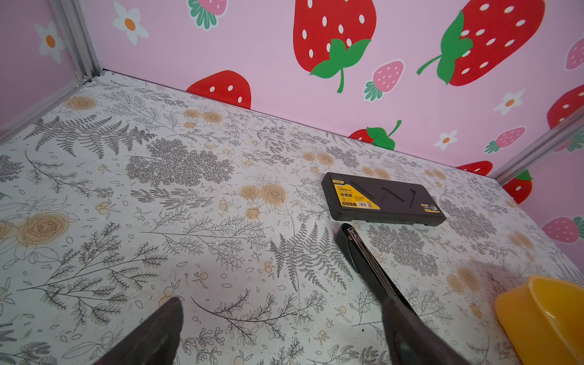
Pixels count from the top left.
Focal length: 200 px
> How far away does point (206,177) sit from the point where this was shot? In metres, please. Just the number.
0.333
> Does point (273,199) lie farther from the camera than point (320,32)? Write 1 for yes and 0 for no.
0
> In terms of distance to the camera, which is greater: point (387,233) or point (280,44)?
point (280,44)
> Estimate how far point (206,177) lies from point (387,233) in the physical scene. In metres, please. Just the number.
0.330
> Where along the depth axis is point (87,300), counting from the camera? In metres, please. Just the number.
0.198
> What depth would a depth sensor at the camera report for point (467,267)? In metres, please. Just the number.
0.373
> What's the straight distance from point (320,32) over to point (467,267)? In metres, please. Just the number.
0.515
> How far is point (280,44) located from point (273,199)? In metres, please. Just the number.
0.324
